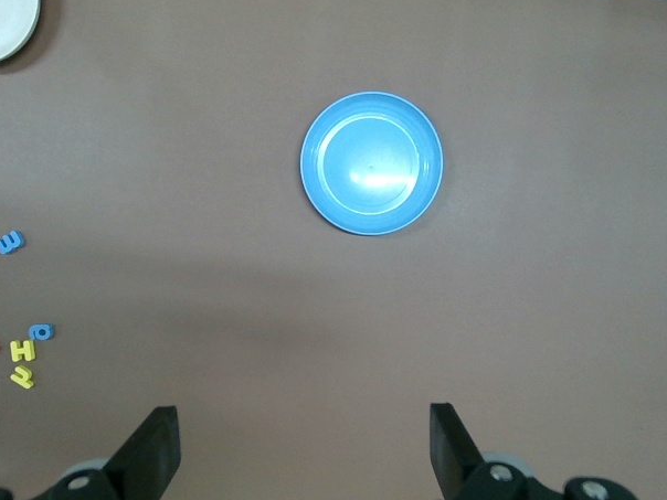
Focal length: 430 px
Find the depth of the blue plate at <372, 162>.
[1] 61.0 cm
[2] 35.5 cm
1
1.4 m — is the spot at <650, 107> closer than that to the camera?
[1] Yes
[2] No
1
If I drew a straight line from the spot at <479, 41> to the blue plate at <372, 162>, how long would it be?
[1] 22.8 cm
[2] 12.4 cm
1
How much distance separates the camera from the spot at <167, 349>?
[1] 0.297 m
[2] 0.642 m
2
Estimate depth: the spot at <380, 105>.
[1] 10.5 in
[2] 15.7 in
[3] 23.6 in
3
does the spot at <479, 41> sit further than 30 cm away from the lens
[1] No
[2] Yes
2
